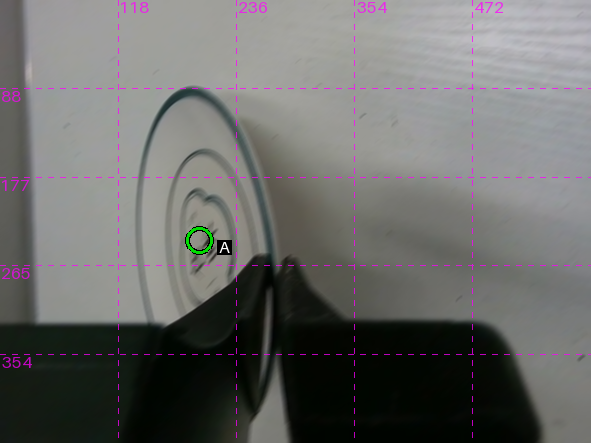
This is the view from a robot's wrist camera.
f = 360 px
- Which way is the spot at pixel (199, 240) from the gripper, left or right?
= left
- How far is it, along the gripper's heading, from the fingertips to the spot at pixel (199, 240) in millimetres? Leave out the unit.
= 29
